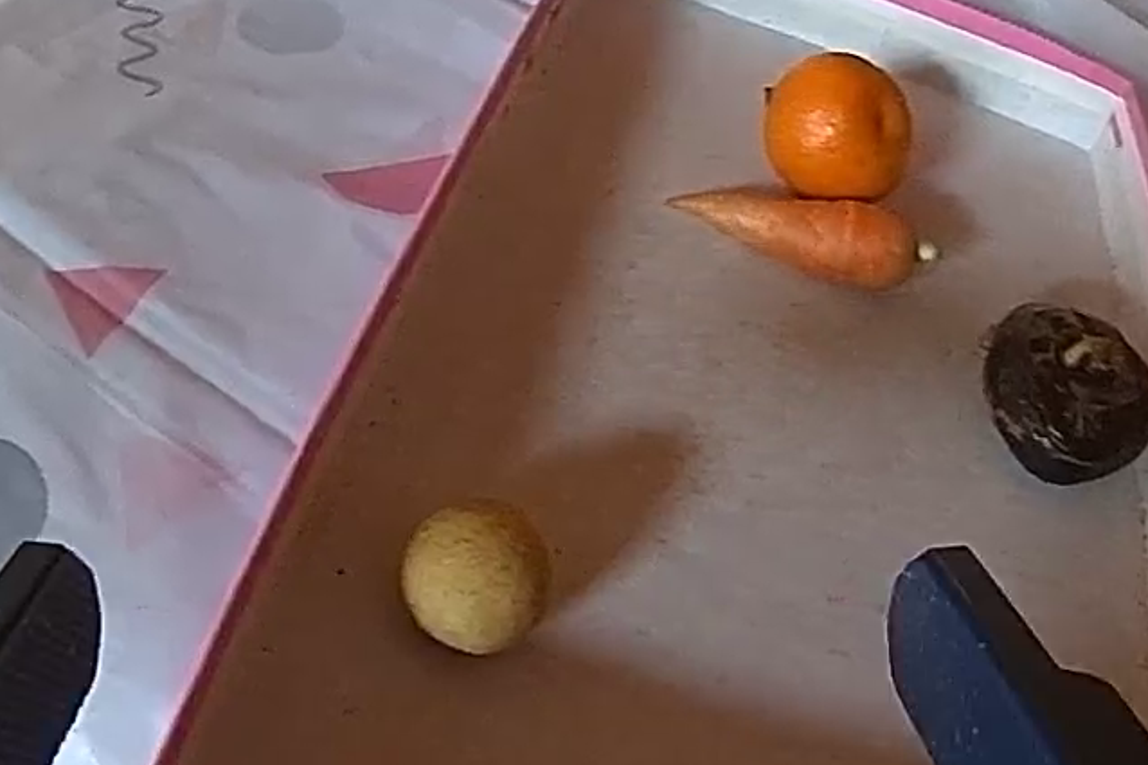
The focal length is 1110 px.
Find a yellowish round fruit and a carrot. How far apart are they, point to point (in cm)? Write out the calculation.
Yellowish round fruit: at (475, 573), depth ~ 17.4 cm
Carrot: at (798, 233), depth ~ 25.7 cm
Difference in the image plane ~ 9.4 cm
Depth difference = 25.7 - 17.4 = 8.3 cm
Distance = sqrt(difference in the image plane**2 + depth difference**2) = sqrt(9.4**2 + 8.3**2) = 12.5 cm
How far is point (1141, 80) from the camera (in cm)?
37.3
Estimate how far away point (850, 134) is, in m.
0.265
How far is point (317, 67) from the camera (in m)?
0.299
